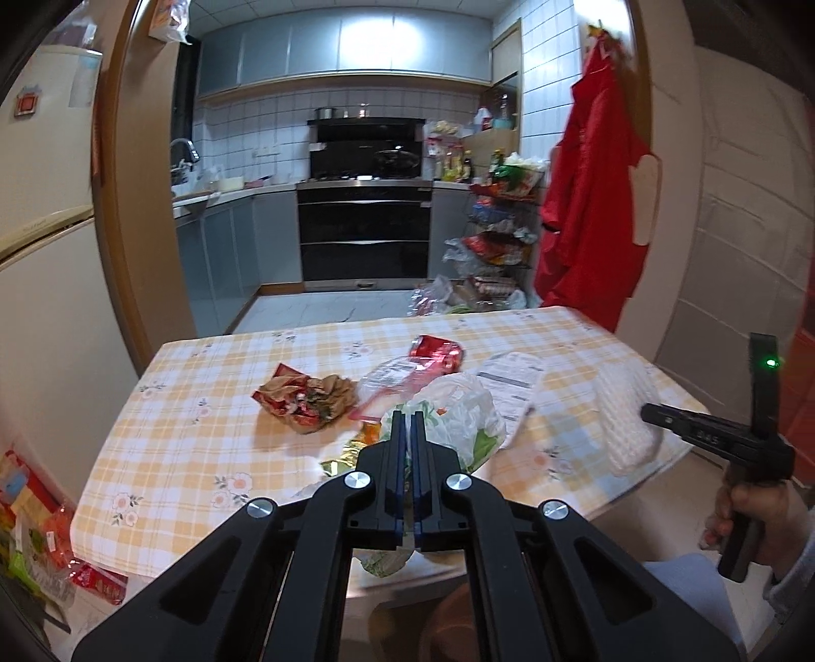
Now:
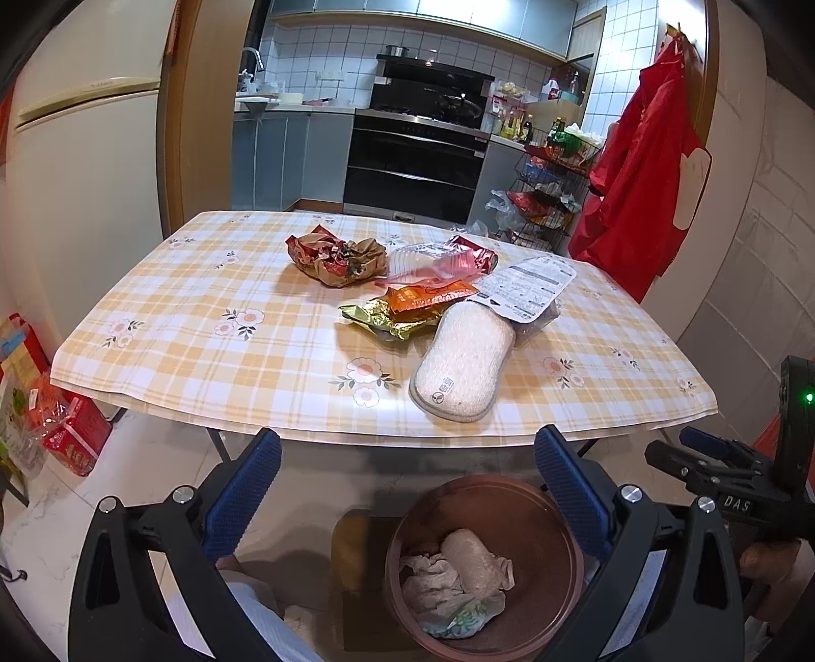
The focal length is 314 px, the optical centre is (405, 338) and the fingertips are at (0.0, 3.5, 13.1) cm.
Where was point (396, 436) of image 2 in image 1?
[402, 581]
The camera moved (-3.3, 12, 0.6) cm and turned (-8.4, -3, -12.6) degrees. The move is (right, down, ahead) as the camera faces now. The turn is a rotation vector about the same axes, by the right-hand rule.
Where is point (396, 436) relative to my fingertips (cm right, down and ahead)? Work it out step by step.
In image 1: (402, 581)
Lens distortion: too large to triangulate
Depth ≈ 29.1 cm
Right of the camera ≈ -0.9 cm
Down from the camera ≈ 9.4 cm
Offset = (right, down, depth) - fingertips = (-0.9, 9.4, 29.1) - (0.0, 3.5, 13.1) = (-0.9, 5.9, 16.0) cm
Between the fingers? no
